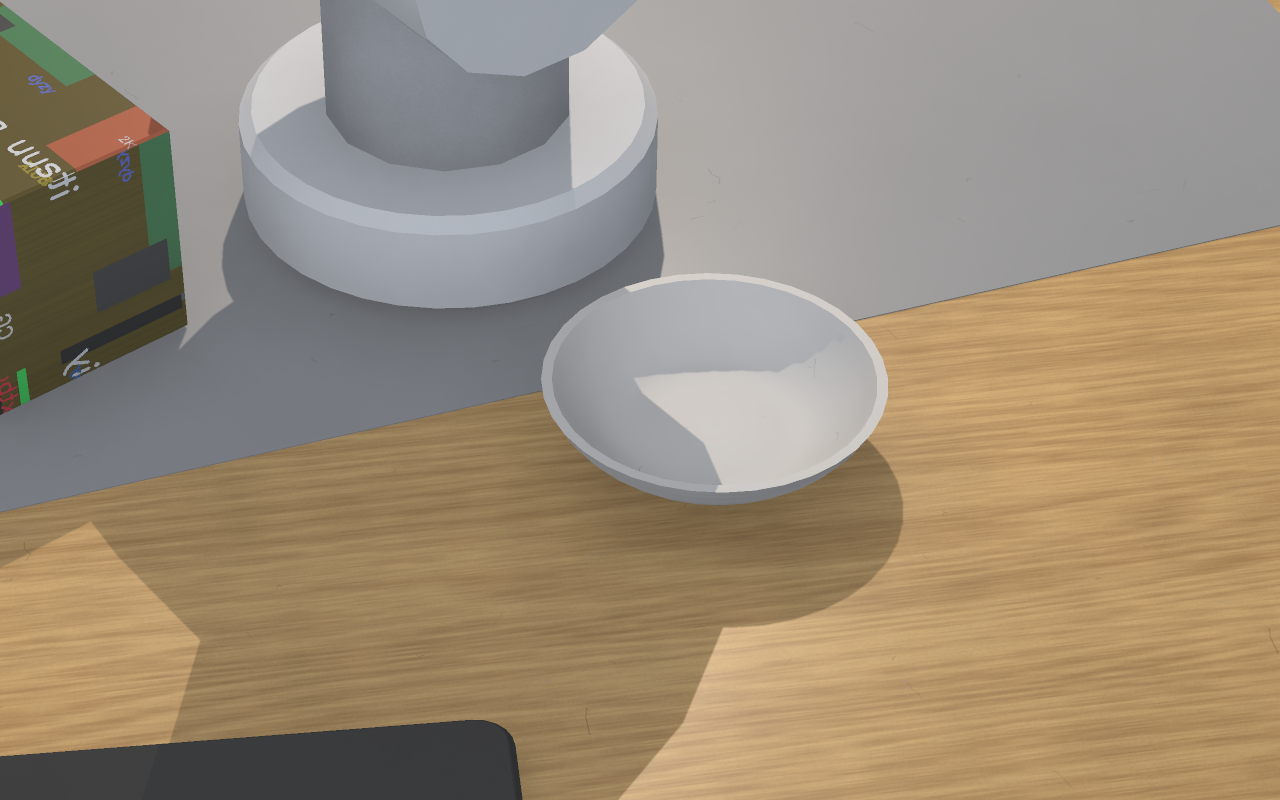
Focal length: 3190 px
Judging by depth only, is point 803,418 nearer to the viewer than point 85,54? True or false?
True.
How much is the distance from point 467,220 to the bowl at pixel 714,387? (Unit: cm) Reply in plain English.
Straight-line distance, point 467,220 to the bowl at pixel 714,387: 8.7cm.
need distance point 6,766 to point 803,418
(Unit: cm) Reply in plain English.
The vector from point 6,766 to point 803,418 has a length of 25.0cm.
